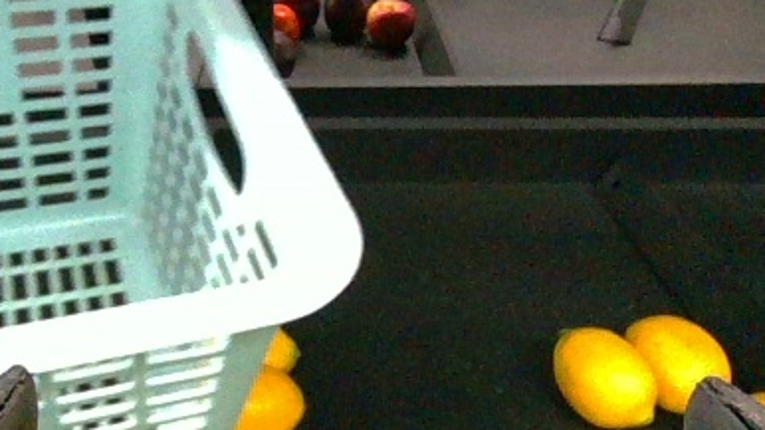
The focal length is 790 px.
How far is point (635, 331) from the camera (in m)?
0.642
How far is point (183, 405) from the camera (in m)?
0.273
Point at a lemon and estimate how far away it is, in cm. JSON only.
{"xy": [605, 381], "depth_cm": 58.3}
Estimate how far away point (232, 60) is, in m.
0.321
